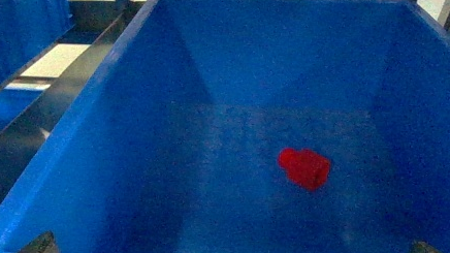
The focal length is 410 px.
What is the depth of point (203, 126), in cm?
61.2
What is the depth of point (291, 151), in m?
0.50
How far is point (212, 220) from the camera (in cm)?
46.2
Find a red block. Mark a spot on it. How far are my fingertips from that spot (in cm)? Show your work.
Where the fingertips would meet: pixel (228, 245), depth ~ 10.1 cm
Red block: pixel (304, 168), depth ~ 48.4 cm
Ahead = object depth - fingertip depth = 48.4 - 10.1 = 38.3 cm
Right of the fingertips ~ 12.4 cm
Down from the fingertips ~ -0.4 cm
Distance = sqrt(ahead**2 + right**2 + down**2) = sqrt(38.3**2 + 12.4**2 + (-0.4)**2) = 40.3 cm
